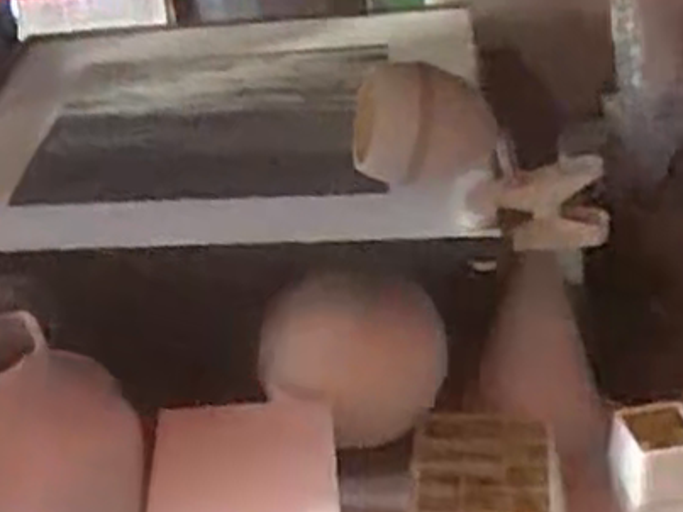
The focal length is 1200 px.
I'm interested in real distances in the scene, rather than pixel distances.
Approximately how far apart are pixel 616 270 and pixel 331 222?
45.0 cm

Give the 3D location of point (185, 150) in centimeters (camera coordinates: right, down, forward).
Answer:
(-14.1, -9.6, 108.8)

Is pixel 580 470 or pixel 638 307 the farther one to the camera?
pixel 638 307

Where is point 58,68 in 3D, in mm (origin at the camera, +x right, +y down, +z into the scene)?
(-294, -195, 1246)

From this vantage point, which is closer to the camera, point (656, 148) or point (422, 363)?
point (422, 363)

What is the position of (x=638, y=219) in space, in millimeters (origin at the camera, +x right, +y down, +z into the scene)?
(295, -36, 1211)

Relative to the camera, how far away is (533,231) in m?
0.931

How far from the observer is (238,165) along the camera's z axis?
3.370 feet

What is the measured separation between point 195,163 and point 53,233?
15.2 cm

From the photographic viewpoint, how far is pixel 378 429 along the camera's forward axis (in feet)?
3.493

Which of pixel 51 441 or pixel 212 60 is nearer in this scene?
pixel 51 441

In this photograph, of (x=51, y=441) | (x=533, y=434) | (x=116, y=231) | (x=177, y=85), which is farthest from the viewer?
(x=177, y=85)

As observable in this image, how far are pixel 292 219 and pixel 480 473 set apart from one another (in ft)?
0.892

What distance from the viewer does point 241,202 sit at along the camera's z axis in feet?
3.102

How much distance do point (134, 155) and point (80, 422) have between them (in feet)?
0.962

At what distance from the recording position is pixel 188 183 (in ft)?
3.281

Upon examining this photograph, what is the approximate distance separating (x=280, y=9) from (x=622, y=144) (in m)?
0.454

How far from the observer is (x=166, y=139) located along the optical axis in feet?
3.625

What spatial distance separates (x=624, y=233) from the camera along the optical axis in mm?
1231

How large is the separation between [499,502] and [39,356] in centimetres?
39.0

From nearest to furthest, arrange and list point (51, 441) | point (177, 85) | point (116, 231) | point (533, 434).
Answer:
1. point (51, 441)
2. point (116, 231)
3. point (533, 434)
4. point (177, 85)

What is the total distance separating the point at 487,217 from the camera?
93.1 cm

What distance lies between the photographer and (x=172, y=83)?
117.2 cm
